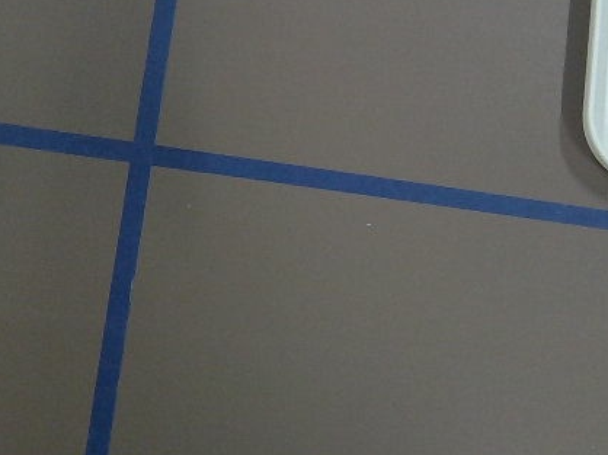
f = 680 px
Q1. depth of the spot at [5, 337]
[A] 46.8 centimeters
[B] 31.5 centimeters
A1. B

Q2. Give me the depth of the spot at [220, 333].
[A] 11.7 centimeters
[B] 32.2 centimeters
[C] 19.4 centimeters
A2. B

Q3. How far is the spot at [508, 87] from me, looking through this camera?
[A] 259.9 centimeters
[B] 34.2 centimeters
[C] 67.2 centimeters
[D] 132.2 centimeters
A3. B

